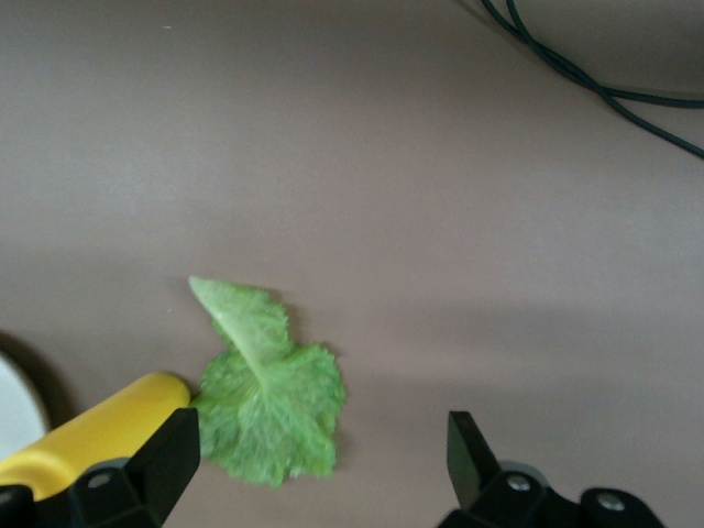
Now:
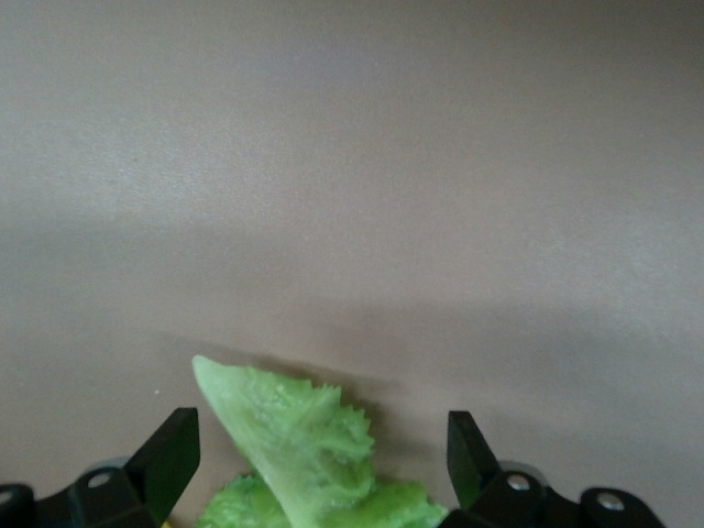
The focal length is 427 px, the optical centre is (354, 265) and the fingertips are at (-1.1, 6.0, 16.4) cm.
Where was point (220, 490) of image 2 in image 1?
[211, 360]
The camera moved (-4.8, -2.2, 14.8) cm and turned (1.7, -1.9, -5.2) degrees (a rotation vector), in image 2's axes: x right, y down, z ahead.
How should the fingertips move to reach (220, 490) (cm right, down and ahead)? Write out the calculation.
Match in image 1: (211, 360)
Lens distortion: small
With the camera's turn undone = (211, 360) rotated by (-1.7, 1.9, 5.2) degrees = (217, 360)
Disparity in y = 360 - 490 = -130 px
Pixels from centre = 360 - 265 = 95 px
Depth = (focal length * move down - pixels from centre * move ahead) / disparity = (427 * (-2.2) - 95 * 14.8) / (-130) = (-939.4 - 1406) / (-130) = -2345.4 / (-130) = 18.0 cm
Right of the camera = (x - centre x) * depth / focal length = (220 - 354) * 18.0 / 427 = -5.6 cm
Down from the camera = (y - centre y) * depth / focal length = (490 - 265) * 18.0 / 427 = 9.5 cm
Offset = (right, down, depth) - fingertips = (-5.6, 9.5, 18.0) - (-1.1, 6.0, 16.4) = (-4.5, 3.5, 1.6) cm
Would the fingertips close on that exact spot? no
